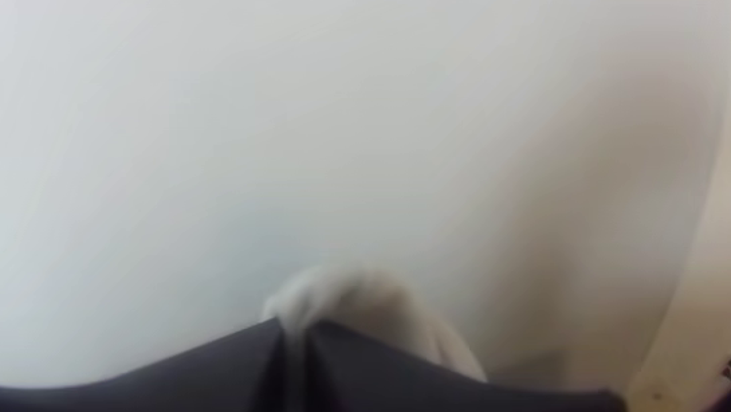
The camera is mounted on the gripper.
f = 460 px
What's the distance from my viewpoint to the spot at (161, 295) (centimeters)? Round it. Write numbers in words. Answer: thirty-eight centimetres
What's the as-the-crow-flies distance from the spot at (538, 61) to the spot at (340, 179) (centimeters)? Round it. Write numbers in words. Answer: twenty-one centimetres
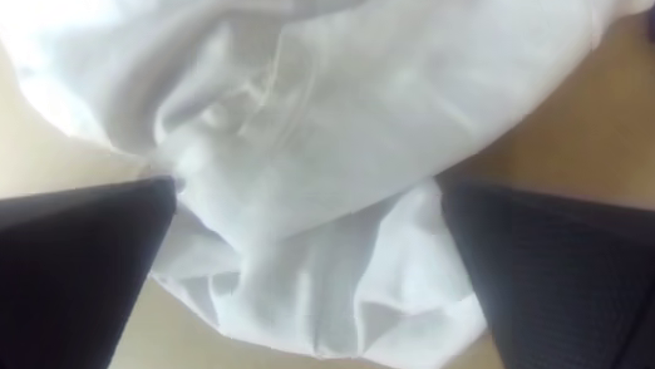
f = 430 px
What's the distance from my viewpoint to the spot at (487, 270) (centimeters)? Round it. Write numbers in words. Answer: nine centimetres
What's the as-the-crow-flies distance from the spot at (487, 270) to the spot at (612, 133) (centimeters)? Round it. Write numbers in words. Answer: twenty-two centimetres
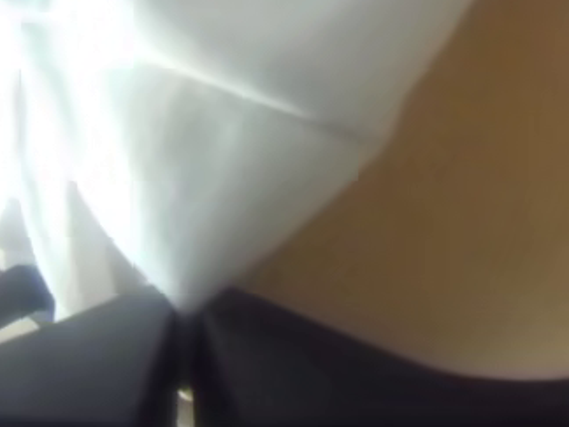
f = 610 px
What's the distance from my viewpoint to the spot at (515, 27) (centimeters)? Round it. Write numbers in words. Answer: thirteen centimetres
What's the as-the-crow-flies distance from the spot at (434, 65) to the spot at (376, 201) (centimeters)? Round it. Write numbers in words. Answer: five centimetres
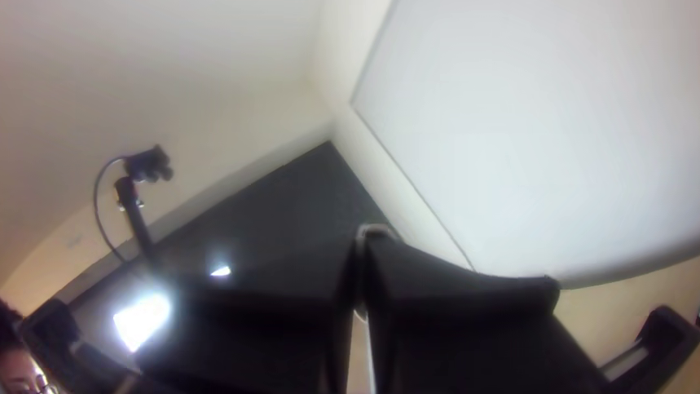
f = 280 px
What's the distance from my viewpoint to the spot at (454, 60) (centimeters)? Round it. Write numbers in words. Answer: eighty-four centimetres
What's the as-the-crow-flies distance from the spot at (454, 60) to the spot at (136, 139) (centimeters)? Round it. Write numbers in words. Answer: one hundred sixty-one centimetres
